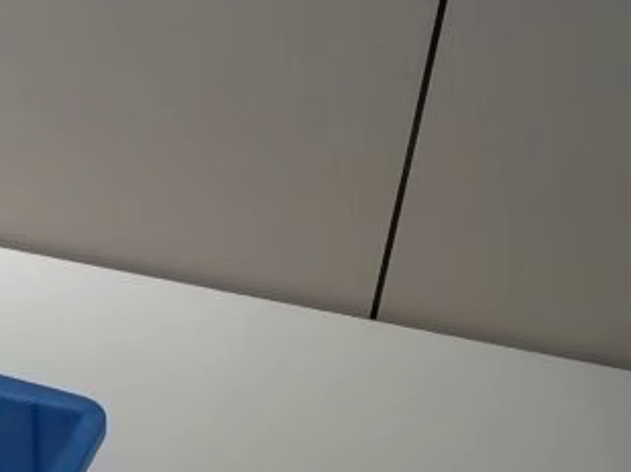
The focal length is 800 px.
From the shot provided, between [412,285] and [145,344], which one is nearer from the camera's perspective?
[145,344]

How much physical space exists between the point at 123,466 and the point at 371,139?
24.4 cm

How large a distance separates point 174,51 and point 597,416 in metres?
0.325

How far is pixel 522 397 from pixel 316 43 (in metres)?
0.235

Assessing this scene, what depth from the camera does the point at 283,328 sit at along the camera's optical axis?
0.506 meters

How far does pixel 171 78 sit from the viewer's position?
498 mm

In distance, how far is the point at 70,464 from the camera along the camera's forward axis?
26.4 centimetres

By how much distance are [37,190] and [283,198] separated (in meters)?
0.171

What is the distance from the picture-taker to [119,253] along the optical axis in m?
0.547

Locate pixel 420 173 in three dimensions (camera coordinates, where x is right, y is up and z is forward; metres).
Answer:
(0.061, 0.036, 0.500)

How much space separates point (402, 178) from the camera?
0.507 meters

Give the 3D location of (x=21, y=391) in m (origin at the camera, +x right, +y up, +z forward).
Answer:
(-0.114, -0.060, 0.296)

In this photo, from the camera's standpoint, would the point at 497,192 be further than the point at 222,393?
Yes

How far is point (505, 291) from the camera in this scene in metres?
0.522

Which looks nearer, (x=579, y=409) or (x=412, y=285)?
(x=579, y=409)

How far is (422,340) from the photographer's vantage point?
1.700 ft

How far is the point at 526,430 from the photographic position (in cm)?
44.8

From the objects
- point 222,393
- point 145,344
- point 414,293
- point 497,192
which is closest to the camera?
point 222,393

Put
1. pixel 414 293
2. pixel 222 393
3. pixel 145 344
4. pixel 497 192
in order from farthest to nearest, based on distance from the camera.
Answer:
pixel 414 293 > pixel 497 192 > pixel 145 344 > pixel 222 393

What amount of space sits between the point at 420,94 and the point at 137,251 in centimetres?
21.1

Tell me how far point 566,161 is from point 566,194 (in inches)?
0.77

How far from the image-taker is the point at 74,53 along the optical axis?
0.499 metres

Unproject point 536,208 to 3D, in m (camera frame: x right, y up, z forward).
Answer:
(0.127, 0.015, 0.499)
